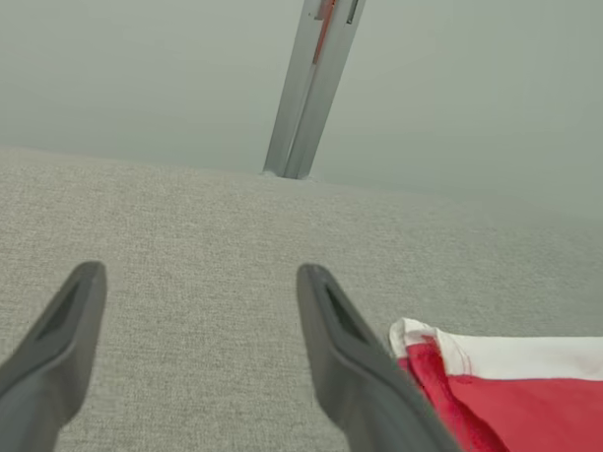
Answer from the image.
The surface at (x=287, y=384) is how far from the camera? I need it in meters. 0.228 m.
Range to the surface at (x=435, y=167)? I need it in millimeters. 820 mm.
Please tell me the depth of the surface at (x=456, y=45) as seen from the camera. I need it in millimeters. 722 mm.
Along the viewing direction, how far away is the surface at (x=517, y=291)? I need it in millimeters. 361 mm.
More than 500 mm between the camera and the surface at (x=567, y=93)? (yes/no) Yes.
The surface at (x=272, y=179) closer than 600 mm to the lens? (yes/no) Yes.
